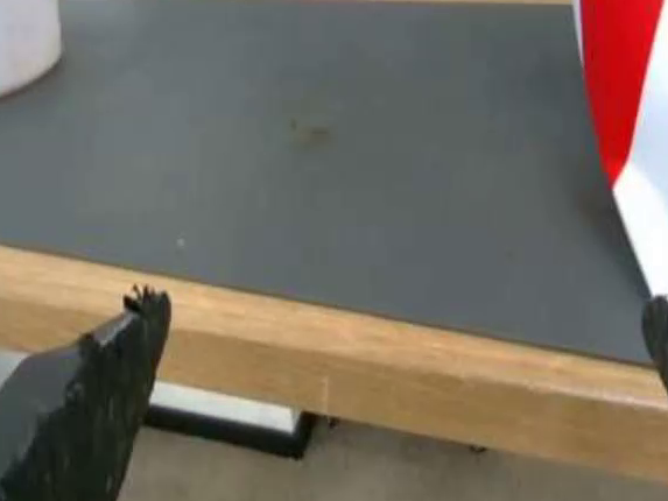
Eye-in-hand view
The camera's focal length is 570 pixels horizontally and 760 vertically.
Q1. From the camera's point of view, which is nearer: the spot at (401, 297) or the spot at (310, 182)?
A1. The spot at (401, 297).

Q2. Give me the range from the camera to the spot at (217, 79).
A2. 0.437 m.

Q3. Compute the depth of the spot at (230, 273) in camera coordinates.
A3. 0.246 m.

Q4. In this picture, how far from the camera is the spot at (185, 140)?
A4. 0.359 m.

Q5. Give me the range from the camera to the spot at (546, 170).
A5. 0.296 m.

